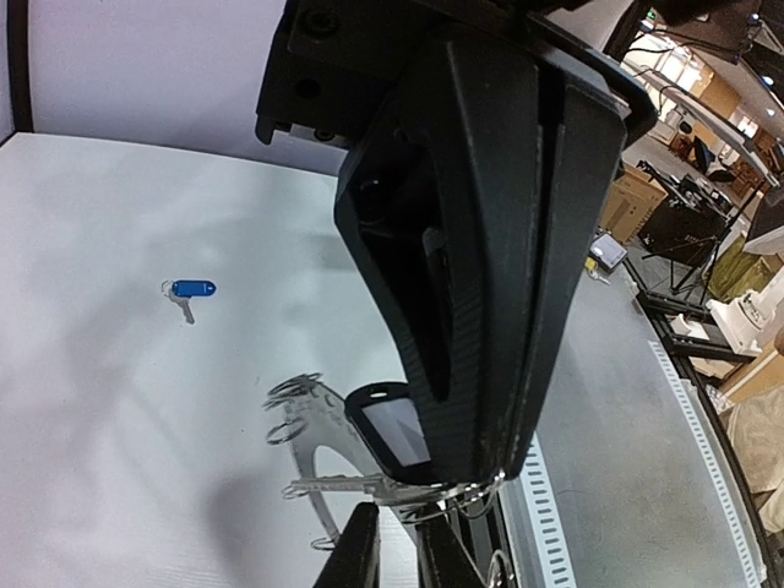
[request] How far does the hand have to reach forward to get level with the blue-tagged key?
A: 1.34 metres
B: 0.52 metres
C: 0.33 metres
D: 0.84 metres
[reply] C
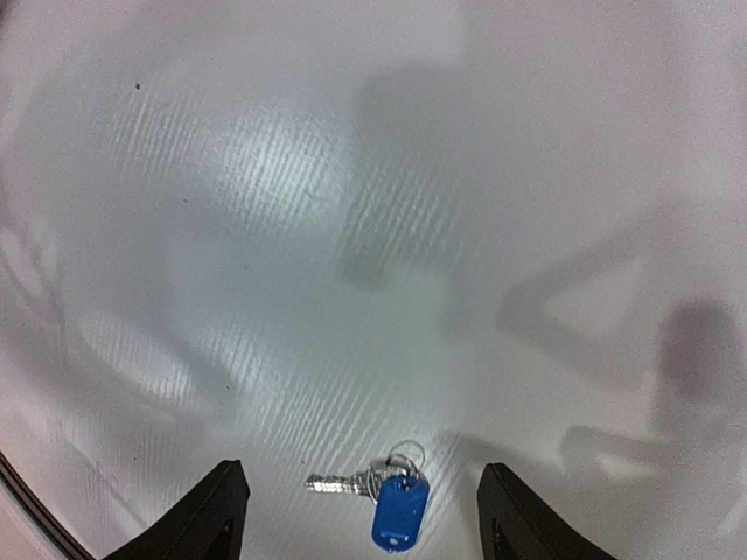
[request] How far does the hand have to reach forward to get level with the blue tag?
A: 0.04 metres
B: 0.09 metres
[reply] A
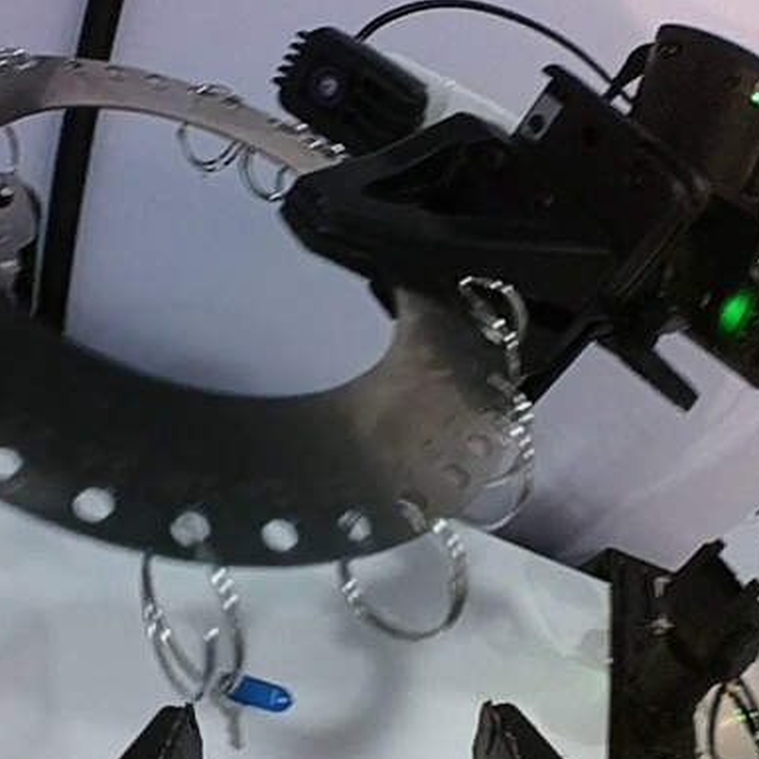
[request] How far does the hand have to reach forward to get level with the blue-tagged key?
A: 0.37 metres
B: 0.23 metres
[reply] B
